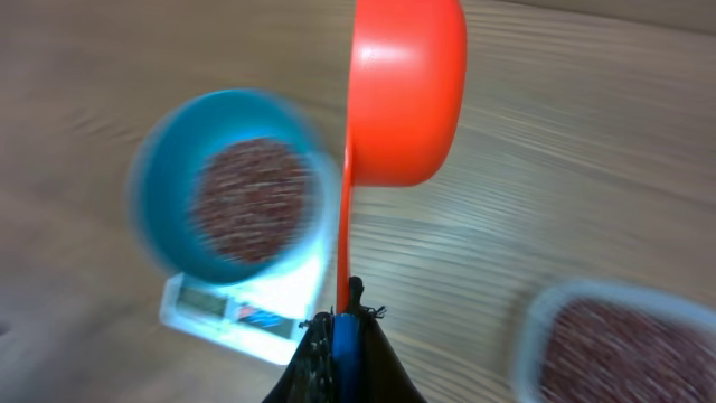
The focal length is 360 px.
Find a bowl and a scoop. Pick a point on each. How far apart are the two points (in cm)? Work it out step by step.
Bowl: pixel (227, 116), depth ≈ 33.8 cm
Scoop: pixel (408, 57), depth ≈ 9.9 cm
Gap across the image ≈ 13.9 cm
Depth gap = 33.8 - 9.9 = 23.9 cm
Total distance = √(gap across the image² + depth gap²) = √(13.9² + 23.9²) = 27.6 cm
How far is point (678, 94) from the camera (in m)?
0.345
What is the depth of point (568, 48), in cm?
37.2
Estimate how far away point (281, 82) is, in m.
0.424
